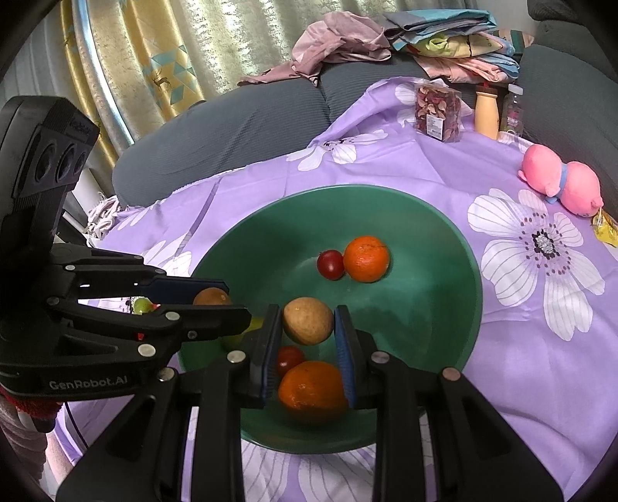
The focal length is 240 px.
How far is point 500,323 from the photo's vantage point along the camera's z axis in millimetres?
150

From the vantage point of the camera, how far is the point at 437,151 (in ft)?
1.225

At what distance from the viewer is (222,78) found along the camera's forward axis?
752 mm

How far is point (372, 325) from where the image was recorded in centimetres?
18.7

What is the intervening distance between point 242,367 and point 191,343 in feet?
0.304

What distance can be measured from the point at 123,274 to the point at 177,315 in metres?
0.054

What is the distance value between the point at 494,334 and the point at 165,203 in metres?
0.684

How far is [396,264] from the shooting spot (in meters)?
0.206

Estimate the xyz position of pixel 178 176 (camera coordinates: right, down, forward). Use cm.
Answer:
(-38.7, -22.4, 59.5)

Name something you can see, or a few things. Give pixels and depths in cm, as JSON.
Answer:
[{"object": "paler brown fruit", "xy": [308, 320], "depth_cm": 10.6}]

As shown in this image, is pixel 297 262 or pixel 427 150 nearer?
pixel 297 262

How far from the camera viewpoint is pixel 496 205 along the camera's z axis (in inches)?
8.91

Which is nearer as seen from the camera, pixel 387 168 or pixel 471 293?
pixel 471 293

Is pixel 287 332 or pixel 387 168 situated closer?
pixel 287 332

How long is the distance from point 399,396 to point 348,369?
0.023 metres

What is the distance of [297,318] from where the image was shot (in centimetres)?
10.7

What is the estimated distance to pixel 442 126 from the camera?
381 mm

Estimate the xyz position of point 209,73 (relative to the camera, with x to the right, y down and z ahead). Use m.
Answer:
(-0.430, -0.762, 0.731)
